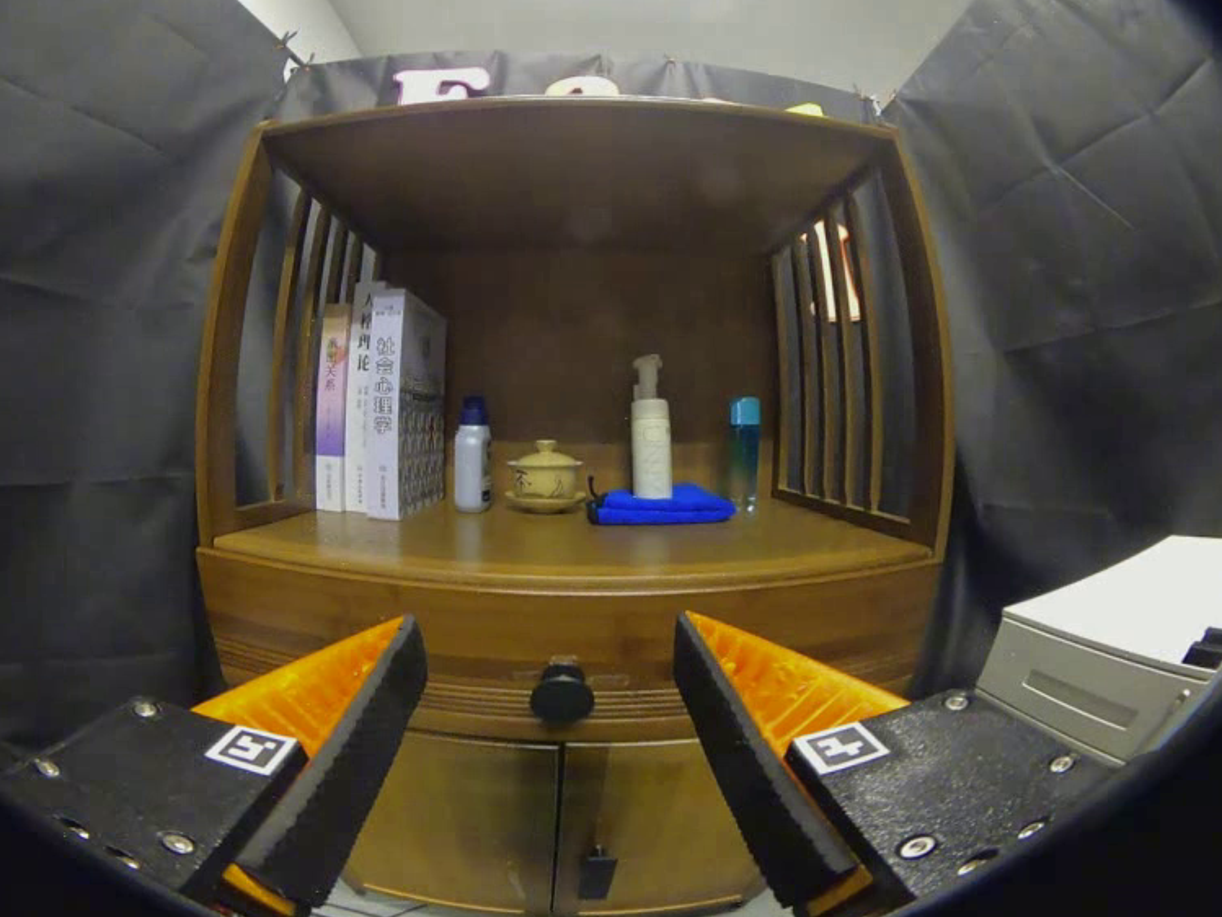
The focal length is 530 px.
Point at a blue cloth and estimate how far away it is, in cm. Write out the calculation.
Pixel: (617, 508)
Endpoints: (589, 508), (729, 501)
Size in pixels = √((729 - 589)² + (508 - 501)²) = 140 px
Actual size ≈ 13.7 cm
Distance from the camera = focal length · actual size / size in pixels = 530 · 13.7 / 140 = 51.9 cm
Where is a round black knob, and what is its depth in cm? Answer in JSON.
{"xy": [558, 699], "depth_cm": 25.7}
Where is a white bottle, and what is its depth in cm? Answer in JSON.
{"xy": [645, 413], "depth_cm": 58.5}
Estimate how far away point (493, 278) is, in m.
0.692
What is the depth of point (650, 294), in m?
0.682
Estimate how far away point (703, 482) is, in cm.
65.8
